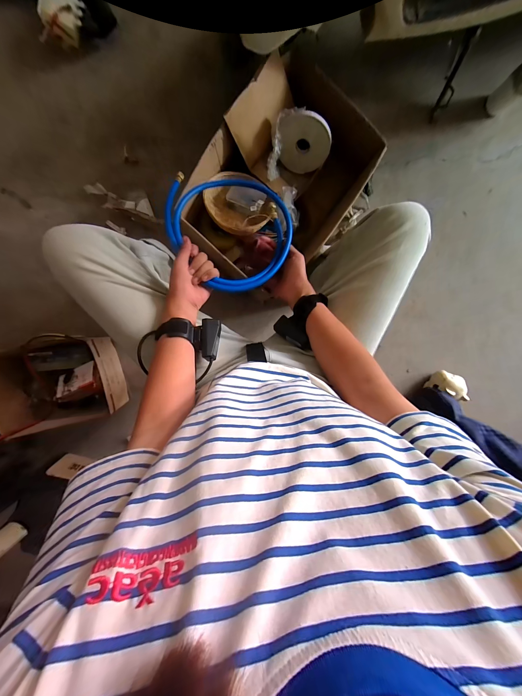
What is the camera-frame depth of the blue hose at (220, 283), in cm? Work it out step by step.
Opposite edges: (165, 230), (293, 230)
Physical size parallel to the image plane: about 25.5 cm
Size in the image = 293 - 165 = 128 px
Focal length: about 250 px
Depth = focal length * physical size / size in the image = 250 * 25.5 / 128 = 49.8 cm
